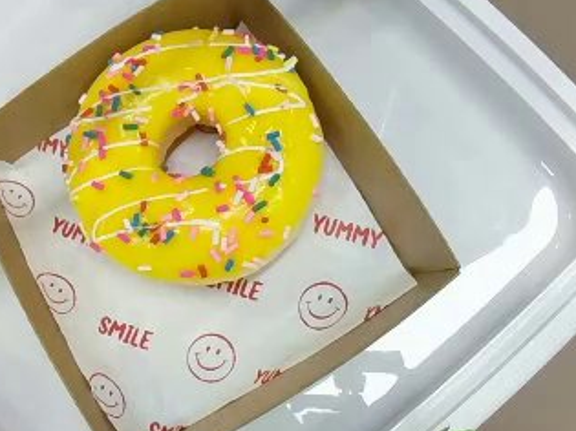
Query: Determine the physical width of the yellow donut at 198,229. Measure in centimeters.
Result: Probably around 8.8 cm.
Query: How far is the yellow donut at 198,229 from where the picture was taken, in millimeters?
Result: It's roughly 215 mm from the lens.
